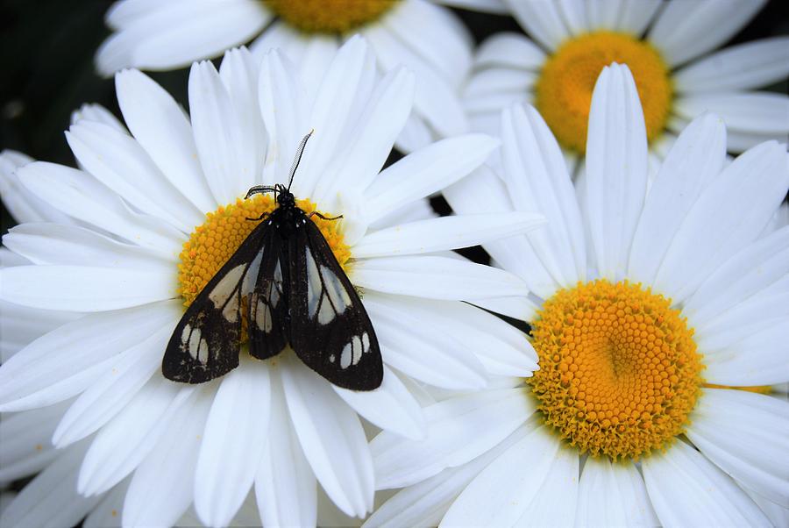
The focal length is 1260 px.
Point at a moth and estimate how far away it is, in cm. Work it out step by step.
Position in the image: (279, 305)
Endpoints: (172, 335), (352, 286)
Span in the image = sqrt((352 - 172)^2 + (335 - 286)^2) = 187 px
True span ≈ 2.5 cm
Distance from the camera = focal length * true span / span in the image = 1260 * 2.5 / 187 = 16.8 cm
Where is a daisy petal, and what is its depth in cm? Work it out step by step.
Position in the image: (615, 169)
Endpoints: (614, 280), (617, 64)
Span in the image = sqrt((617 - 614)^2 + (280 - 64)^2) = 216 px
True span ≈ 3.4 cm
Distance from the camera = focal length * true span / span in the image = 1260 * 3.4 / 216 = 19.8 cm
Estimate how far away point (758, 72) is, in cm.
23.2
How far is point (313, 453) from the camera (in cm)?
16.8
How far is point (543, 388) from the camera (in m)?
0.187
